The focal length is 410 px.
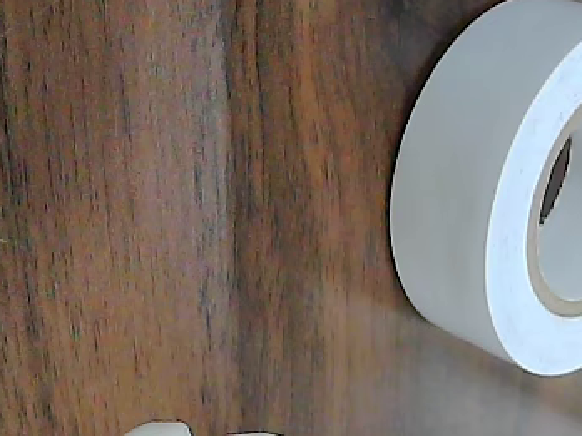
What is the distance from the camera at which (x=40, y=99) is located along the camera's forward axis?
11.1cm

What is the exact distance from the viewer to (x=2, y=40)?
106 millimetres

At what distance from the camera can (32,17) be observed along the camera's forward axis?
0.11 metres

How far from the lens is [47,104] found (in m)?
0.11

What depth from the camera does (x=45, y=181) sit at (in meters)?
0.12
